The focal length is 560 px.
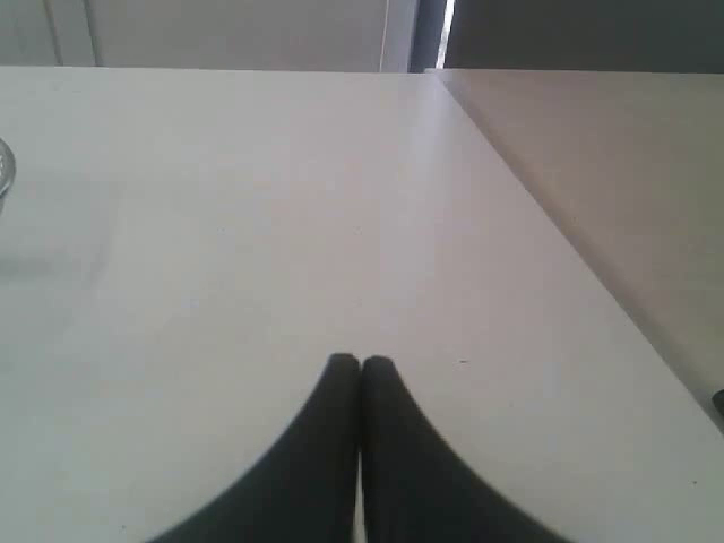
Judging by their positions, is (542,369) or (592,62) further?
(592,62)

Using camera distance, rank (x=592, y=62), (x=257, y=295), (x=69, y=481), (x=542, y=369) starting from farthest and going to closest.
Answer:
(x=592, y=62), (x=257, y=295), (x=542, y=369), (x=69, y=481)

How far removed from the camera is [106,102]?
2.000 feet

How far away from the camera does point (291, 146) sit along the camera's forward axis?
552 millimetres

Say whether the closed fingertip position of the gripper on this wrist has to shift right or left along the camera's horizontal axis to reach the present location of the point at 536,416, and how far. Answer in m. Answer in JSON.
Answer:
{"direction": "right", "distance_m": 0.095}

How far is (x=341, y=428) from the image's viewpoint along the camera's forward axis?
82 millimetres

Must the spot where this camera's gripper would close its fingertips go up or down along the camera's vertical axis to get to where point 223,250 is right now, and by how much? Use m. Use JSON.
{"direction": "up", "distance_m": 0.031}

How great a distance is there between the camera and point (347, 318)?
0.361 meters

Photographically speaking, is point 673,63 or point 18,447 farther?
point 673,63

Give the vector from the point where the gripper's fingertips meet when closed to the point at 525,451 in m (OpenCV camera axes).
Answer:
(0.083, 0.071, 0.169)

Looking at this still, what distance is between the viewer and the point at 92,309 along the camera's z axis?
14.08 inches

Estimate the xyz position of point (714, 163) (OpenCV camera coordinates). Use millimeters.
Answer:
(389, -92, 619)

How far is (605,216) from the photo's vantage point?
0.518 metres

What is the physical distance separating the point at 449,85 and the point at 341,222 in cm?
39.8

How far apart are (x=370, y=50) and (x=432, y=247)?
770 millimetres

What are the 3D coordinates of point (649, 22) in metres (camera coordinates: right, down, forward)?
(0.504, -0.393, 0.981)

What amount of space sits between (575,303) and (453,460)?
33.8 cm

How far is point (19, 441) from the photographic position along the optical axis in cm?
27.9

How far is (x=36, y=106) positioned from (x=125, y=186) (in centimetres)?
20.2

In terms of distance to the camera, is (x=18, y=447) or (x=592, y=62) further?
(x=592, y=62)

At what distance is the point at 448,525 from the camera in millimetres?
58

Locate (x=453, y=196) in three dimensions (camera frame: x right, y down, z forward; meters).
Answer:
(0.082, -0.045, 0.493)

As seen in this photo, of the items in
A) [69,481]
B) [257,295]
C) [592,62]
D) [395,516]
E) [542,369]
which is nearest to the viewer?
[395,516]

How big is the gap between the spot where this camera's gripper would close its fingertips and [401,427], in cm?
3.9

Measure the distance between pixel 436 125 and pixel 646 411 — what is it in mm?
382

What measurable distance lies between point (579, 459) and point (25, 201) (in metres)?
0.437

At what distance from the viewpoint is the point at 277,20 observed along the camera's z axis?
3.477ft
